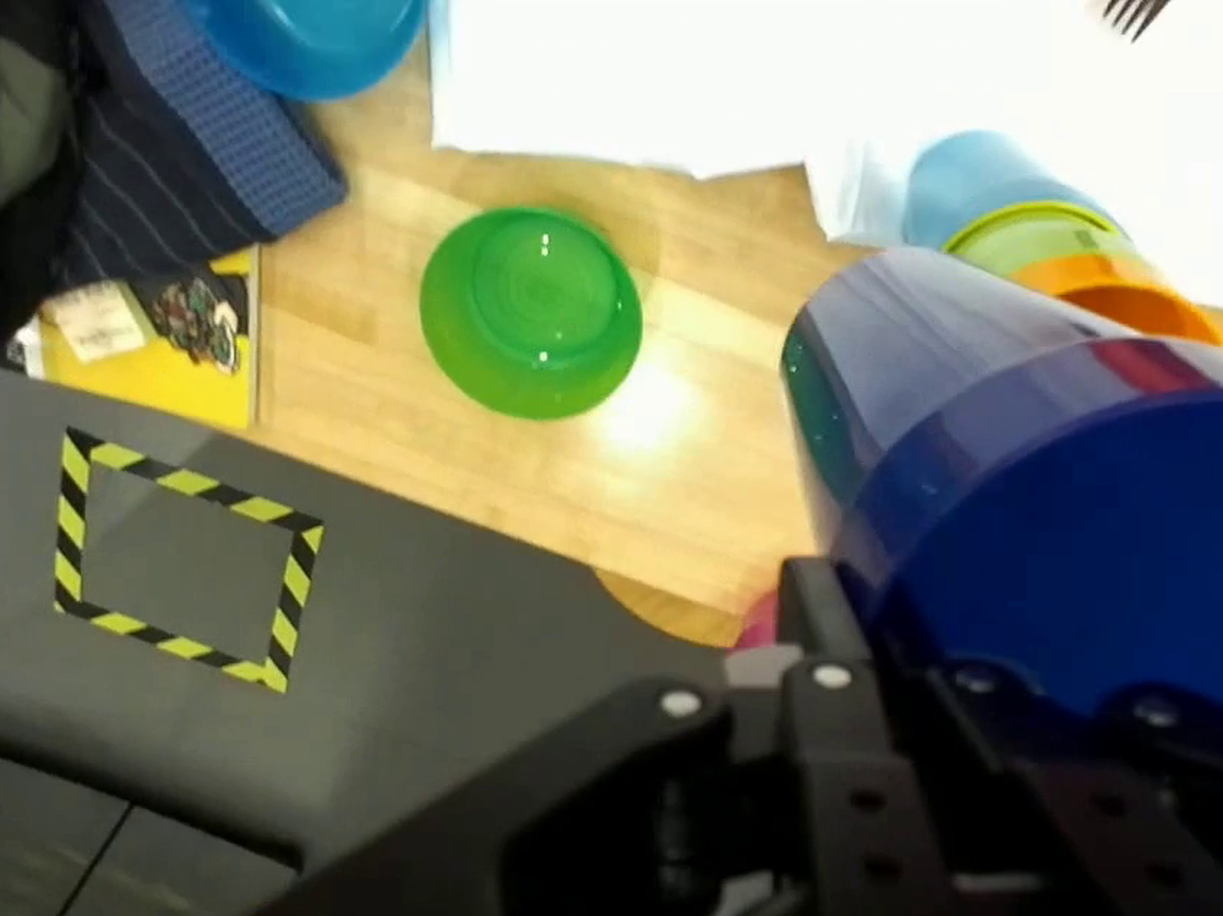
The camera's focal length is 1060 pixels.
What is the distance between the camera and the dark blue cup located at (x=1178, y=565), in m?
0.19 m
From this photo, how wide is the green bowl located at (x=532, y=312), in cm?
12 cm
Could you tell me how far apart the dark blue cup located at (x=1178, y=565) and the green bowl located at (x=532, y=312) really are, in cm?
46 cm
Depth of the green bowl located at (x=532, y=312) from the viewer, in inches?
24 in
